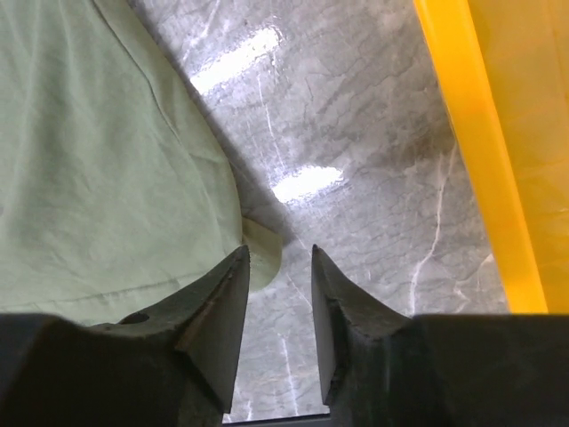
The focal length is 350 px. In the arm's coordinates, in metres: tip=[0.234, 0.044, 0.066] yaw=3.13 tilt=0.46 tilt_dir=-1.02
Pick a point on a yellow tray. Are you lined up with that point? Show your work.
Yellow tray: at (500, 51)
Going straight down, the gripper lands at: (309, 197)
Offset right in the picture ≈ 0.079 m
Offset up in the picture ≈ 0.077 m
Picture right, in the arm's axes = (cos(yaw), sin(yaw)) = (cos(3.13), sin(3.13)) = (-1.000, 0.012)
Picture up, in the arm's axes = (-sin(yaw), cos(yaw)) = (-0.012, -1.000)
Move = offset right × picture right + offset up × picture up = 0.079 × (-1.000, 0.012) + 0.077 × (-0.012, -1.000) = (-0.080, -0.076) m
Target = tip + move = (0.234, 0.044) + (-0.080, -0.076) = (0.154, -0.032) m
Distance to move = √((-0.080)² + (-0.076)²) = 0.110 m
Lined up (within 0.02 m)? 0.110 ≥ 0.02, so no
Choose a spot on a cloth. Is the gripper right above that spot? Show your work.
Cloth: at (119, 202)
Going straight down, the gripper lands at: (309, 197)
Offset right in the picture ≈ -0.130 m
Offset up in the picture ≈ -0.018 m
Picture right, in the arm's axes = (cos(yaw), sin(yaw)) = (cos(3.13), sin(3.13)) = (-1.000, 0.012)
Picture up, in the arm's axes = (-sin(yaw), cos(yaw)) = (-0.012, -1.000)
Move = offset right × picture right + offset up × picture up = -0.130 × (-1.000, 0.012) + (-0.018) × (-0.012, -1.000) = (0.130, 0.016) m
Target = tip + move = (0.234, 0.044) + (0.130, 0.016) = (0.364, 0.060) m
Distance to move = √(0.130² + 0.016²) = 0.131 m
Lined up (within 0.02 m)? 0.131 ≥ 0.02, so no
